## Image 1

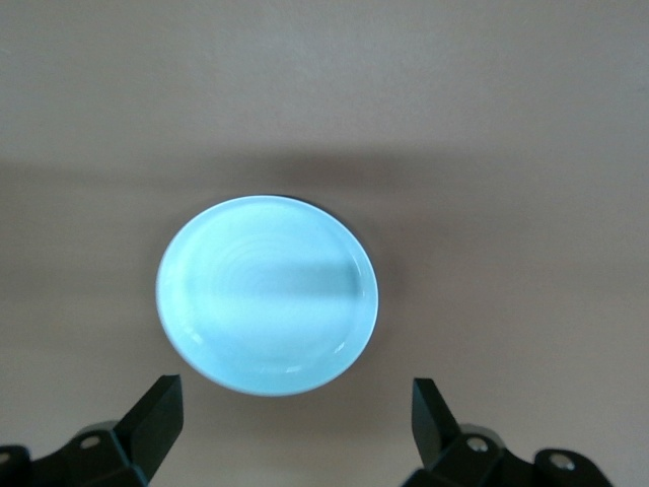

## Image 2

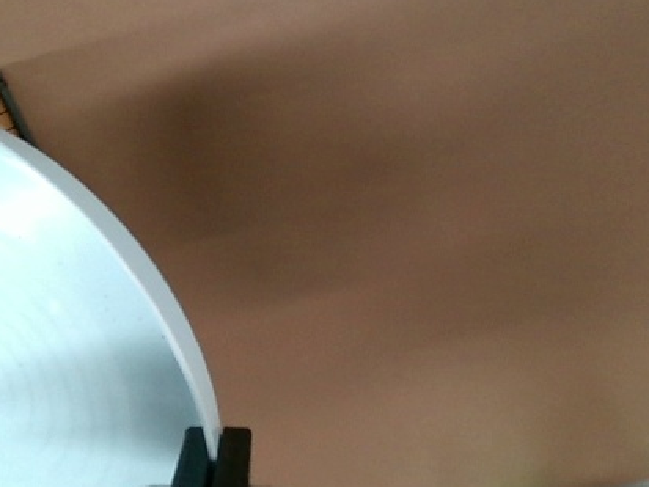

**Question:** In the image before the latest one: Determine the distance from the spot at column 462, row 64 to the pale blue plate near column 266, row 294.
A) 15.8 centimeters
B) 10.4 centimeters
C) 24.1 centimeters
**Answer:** C)

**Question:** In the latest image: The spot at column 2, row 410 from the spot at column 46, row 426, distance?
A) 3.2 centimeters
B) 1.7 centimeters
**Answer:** B)

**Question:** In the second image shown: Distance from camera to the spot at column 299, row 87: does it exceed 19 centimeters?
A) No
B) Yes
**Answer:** B)

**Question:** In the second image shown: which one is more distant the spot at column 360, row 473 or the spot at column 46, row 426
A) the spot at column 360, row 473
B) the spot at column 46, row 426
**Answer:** A)

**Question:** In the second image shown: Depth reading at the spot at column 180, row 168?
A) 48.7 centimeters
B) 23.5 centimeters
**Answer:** A)

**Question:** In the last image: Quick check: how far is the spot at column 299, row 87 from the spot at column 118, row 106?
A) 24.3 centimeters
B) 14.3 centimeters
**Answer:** B)

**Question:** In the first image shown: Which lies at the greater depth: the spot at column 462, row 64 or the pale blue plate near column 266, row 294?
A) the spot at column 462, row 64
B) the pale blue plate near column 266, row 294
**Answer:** B)

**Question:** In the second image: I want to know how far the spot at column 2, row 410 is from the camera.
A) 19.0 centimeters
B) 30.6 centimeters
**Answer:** A)

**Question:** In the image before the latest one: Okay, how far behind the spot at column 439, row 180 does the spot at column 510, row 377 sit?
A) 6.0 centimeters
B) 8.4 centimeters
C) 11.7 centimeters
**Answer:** A)

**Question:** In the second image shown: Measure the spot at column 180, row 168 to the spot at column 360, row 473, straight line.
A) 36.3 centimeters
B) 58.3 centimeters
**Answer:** A)

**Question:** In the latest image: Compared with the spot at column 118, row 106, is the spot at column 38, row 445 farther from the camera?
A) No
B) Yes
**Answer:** A)

